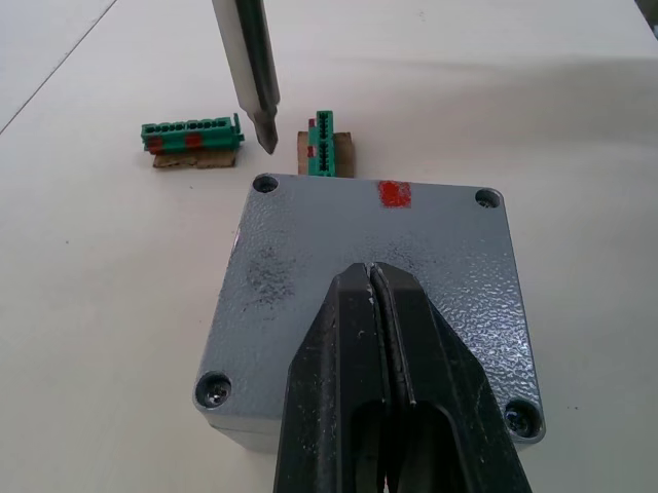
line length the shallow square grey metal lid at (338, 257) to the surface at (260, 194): 3.1 centimetres.
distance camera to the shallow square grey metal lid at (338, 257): 10.6 centimetres.
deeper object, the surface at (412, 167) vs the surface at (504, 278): The surface at (412, 167).
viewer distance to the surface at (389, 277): 8.6 centimetres.
